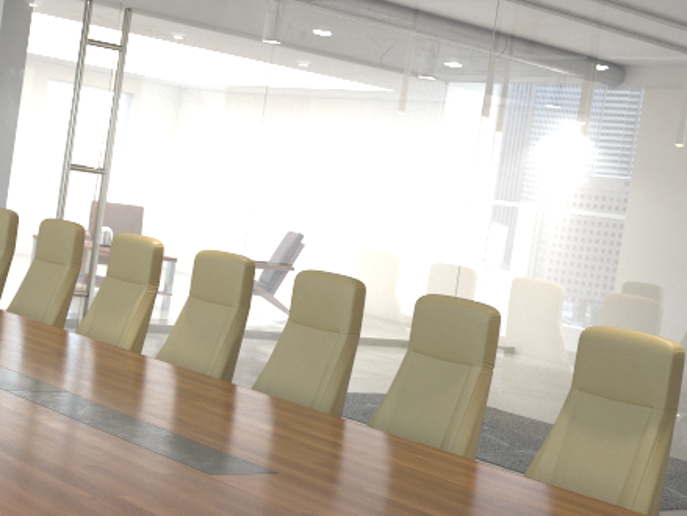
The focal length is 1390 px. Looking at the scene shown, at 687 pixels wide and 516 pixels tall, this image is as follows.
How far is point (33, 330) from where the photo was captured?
675 centimetres

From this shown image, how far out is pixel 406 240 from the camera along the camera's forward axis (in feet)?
28.0

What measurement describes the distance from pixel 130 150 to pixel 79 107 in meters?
0.92

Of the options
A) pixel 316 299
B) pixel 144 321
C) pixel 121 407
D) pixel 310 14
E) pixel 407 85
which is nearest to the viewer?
pixel 121 407

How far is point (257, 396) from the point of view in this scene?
5.69m

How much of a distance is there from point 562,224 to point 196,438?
12.0 feet

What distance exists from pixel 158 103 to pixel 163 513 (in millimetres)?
7424

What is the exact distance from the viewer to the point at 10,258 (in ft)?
28.3

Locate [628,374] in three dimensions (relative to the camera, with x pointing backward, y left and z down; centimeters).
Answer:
(-525, -104, 43)

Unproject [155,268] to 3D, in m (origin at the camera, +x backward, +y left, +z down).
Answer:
(-7.45, 1.02, 0.06)

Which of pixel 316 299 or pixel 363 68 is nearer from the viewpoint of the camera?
pixel 316 299

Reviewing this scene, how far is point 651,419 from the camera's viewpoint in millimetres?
5156

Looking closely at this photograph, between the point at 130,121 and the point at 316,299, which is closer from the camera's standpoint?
the point at 316,299

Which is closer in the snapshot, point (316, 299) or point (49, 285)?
point (316, 299)

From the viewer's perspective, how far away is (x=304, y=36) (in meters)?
9.38

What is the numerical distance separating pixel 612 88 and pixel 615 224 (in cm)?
73

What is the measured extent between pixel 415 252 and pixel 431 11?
1475 mm

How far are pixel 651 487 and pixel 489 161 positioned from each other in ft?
10.9

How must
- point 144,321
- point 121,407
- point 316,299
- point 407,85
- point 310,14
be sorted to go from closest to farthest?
1. point 121,407
2. point 316,299
3. point 144,321
4. point 407,85
5. point 310,14

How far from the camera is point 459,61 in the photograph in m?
8.33

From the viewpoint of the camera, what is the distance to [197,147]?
10.2 metres

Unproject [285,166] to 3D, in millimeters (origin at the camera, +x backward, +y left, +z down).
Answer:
(-9409, 396, -621)

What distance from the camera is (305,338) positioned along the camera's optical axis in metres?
6.44
